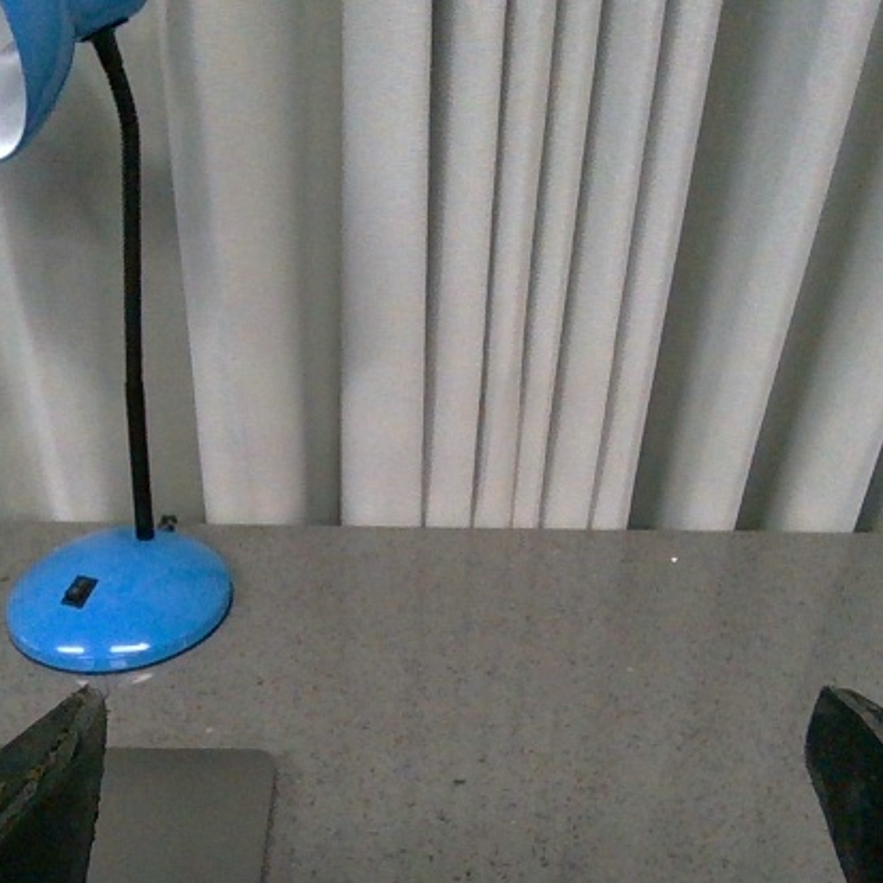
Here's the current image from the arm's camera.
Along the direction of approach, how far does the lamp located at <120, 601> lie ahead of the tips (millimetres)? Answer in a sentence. Projected onto the approach axis, the distance from the fingertips to the lamp located at <120, 601> comes to 339 mm.
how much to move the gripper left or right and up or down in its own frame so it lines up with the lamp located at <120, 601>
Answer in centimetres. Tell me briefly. It's 16 cm to the left and 22 cm down.
